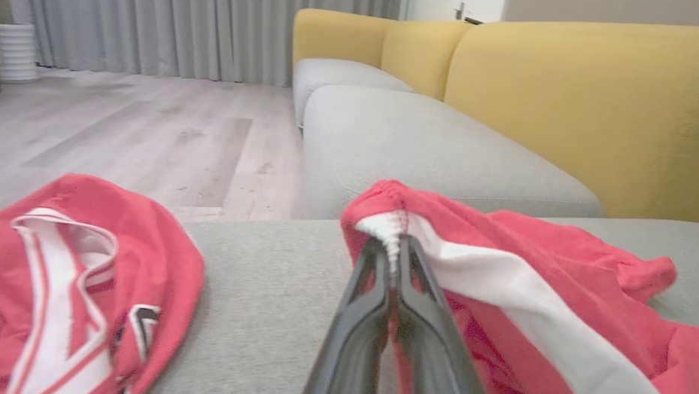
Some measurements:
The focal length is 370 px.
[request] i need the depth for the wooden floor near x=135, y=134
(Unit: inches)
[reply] 72.0 inches.
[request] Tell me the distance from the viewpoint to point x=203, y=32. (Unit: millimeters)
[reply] 3283 millimeters.
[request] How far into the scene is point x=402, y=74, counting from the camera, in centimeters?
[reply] 218.1 centimeters.
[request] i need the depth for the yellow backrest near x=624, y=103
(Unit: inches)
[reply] 28.5 inches.
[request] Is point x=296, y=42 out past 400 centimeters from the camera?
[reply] No.
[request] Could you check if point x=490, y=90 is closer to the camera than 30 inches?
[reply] No.
